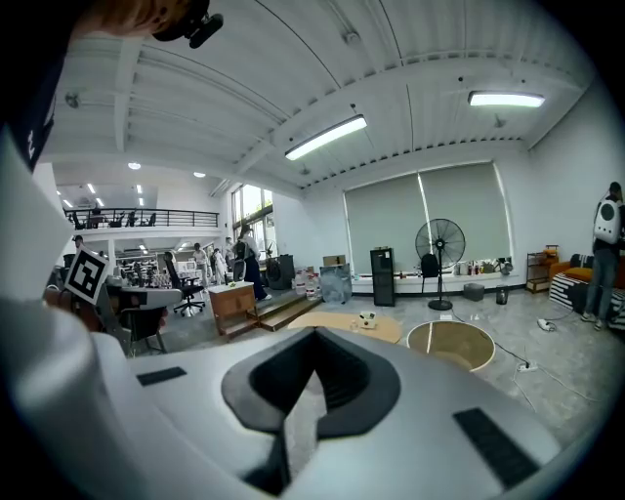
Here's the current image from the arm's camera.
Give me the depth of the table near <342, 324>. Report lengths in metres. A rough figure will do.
about 1.3 meters
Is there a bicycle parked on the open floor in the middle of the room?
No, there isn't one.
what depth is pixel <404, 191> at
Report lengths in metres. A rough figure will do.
about 2.8 meters
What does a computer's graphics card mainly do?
It processes and renders the images that are shown on the screen.
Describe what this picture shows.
A wide fisheye view of a bright, high-ceilinged workshop or office with people, desks, a standing fan and a round mat on the floor, seen past a pale gripper in the foreground.
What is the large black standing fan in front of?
The fan is standing in front of the window blinds.
